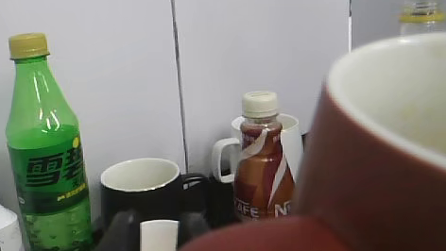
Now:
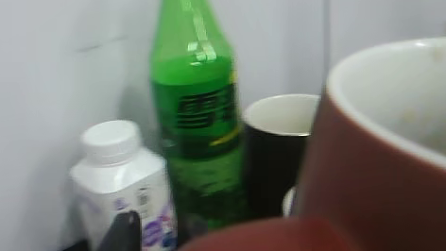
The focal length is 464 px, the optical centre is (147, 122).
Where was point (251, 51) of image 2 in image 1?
[110, 123]
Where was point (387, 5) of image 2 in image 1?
[227, 88]
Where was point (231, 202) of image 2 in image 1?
out of view
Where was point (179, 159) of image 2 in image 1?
[29, 214]
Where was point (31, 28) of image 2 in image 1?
out of view
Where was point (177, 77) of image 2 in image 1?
[26, 143]
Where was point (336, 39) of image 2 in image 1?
[185, 114]
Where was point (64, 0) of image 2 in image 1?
out of view
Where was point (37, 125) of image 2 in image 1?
out of view
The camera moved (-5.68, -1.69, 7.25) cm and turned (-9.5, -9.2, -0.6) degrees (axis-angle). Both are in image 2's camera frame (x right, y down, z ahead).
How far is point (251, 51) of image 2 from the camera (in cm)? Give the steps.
Match in image 1: (110, 123)
Lens distortion: small
Without the rotation = (110, 123) rotated by (9.5, 9.2, 0.6) degrees = (185, 45)
Disparity in x = 185 - 251 = -66 px
Pixels from centre = 185 - 147 = 38 px
Depth = (focal length · move right - pixels from centre · move ahead) / disparity = (464 · (-5.68) - 38 · 7.25) / (-66) = (-2635.52 - 275.5) / (-66) = -2911.02 / (-66) = 44.1 cm
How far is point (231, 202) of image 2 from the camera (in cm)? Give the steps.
Match in image 1: out of view, so can't triangulate
Depth ≈ 35.0 cm
